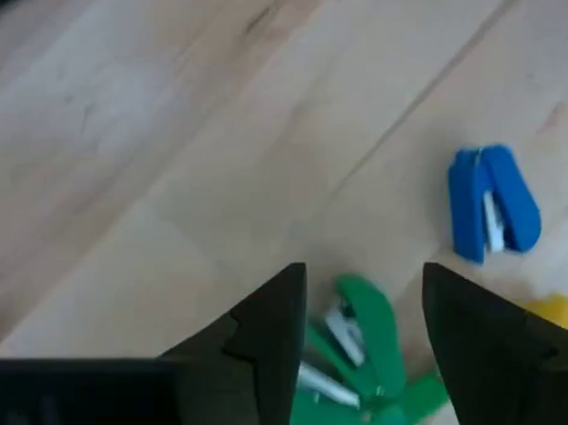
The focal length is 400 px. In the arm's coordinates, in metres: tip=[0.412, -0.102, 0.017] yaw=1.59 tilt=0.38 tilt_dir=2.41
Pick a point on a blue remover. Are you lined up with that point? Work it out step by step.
Blue remover: pixel (493, 219)
Going straight down, the gripper lands at: (341, 262)
Error right in the picture ≈ 0.049 m
Error up in the picture ≈ 0.014 m
Picture right, in the arm's axes = (cos(yaw), sin(yaw)) = (cos(1.59), sin(1.59)) = (-0.019, 1.000)
Picture up, in the arm's axes = (-sin(yaw), cos(yaw)) = (-1.000, -0.019)
Move = error right · picture right + error up · picture up = 0.049 · (-0.019, 1.000) + 0.014 · (-1.000, -0.019) = (-0.015, 0.049) m
New position = tip + move = (0.412, -0.102) + (-0.015, 0.049) = (0.397, -0.053) m
Distance to move = √((-0.015)² + 0.049²) = 0.051 m
Lined up (within 0.02 m)? 0.051 ≥ 0.02, so no
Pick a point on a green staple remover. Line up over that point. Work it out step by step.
Green staple remover: pixel (367, 351)
Going straight down, the gripper lands at: (341, 262)
Error right in the picture ≈ 0.005 m
Error up in the picture ≈ -0.025 m
Picture right, in the arm's axes = (cos(yaw), sin(yaw)) = (cos(1.59), sin(1.59)) = (-0.019, 1.000)
Picture up, in the arm's axes = (-sin(yaw), cos(yaw)) = (-1.000, -0.019)
Move = error right · picture right + error up · picture up = 0.005 · (-0.019, 1.000) + (-0.025) · (-1.000, -0.019) = (0.025, 0.005) m
New position = tip + move = (0.412, -0.102) + (0.025, 0.005) = (0.437, -0.097) m
Distance to move = √(0.025² + 0.005²) = 0.025 m
Lined up before the move (within 0.02 m)? 0.025 ≥ 0.02, so no
